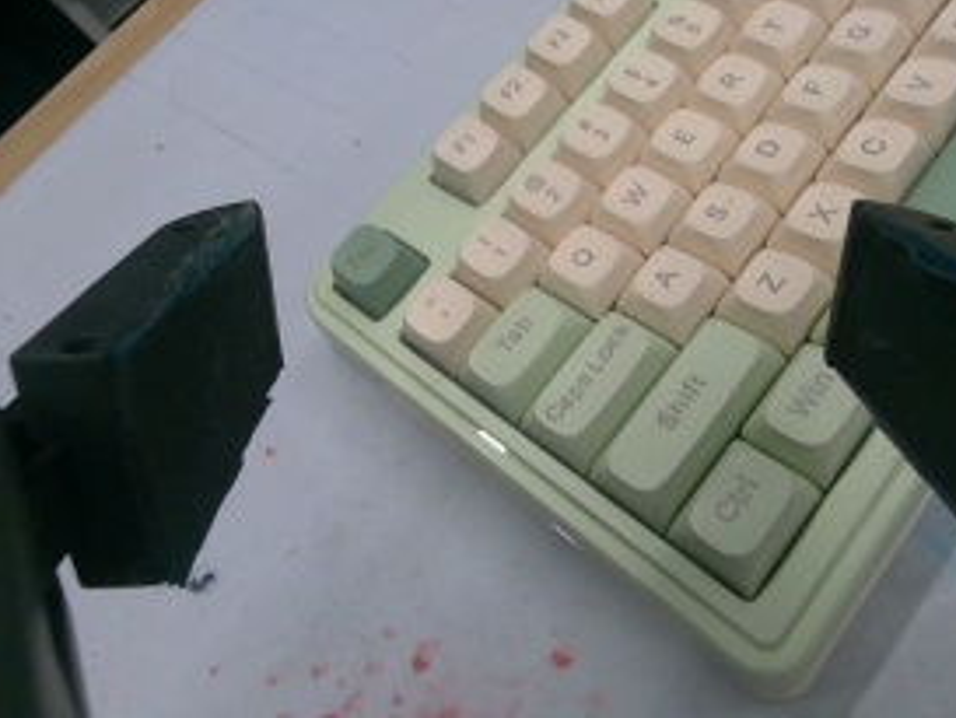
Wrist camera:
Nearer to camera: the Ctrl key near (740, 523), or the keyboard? The Ctrl key sits closer.
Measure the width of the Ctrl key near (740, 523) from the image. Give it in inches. Best guess: 0.7 inches.
